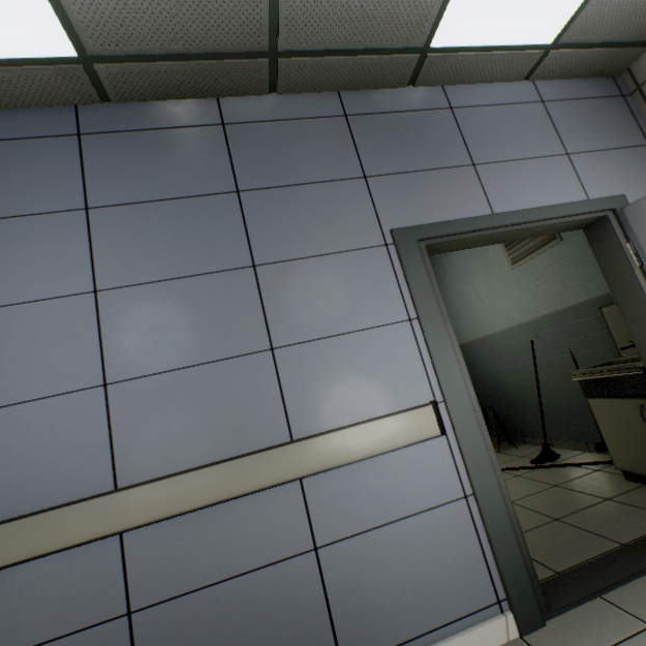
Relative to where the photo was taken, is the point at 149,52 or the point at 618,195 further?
the point at 618,195

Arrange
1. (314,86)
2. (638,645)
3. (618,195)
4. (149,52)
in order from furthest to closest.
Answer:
(618,195) → (314,86) → (149,52) → (638,645)

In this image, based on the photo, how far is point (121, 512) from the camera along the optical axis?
1.43m

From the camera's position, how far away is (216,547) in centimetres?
150

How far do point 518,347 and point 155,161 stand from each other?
15.1 ft

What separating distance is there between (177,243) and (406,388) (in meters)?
1.50

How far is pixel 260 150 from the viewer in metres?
2.07

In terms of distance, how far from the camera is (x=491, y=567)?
5.45ft

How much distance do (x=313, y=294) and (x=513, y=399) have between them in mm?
4190

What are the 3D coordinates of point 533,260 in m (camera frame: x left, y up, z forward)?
(-2.53, 0.74, 3.96)

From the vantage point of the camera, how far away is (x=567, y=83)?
8.82ft

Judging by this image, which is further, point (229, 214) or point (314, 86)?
point (314, 86)

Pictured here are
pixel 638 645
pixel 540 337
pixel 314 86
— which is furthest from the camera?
pixel 540 337

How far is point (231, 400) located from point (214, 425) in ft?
0.46

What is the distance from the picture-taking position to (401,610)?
61.1 inches

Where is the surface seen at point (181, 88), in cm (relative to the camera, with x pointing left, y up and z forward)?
(86, 142, 201)

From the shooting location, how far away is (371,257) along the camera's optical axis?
200 centimetres

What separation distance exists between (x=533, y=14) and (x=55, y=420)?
3.57 meters

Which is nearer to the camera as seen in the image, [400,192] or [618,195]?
[400,192]

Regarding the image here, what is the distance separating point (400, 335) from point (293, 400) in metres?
0.71

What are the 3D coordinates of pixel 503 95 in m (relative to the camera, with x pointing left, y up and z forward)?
(-1.39, 1.74, 2.54)

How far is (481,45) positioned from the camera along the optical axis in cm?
222

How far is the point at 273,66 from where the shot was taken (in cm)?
203
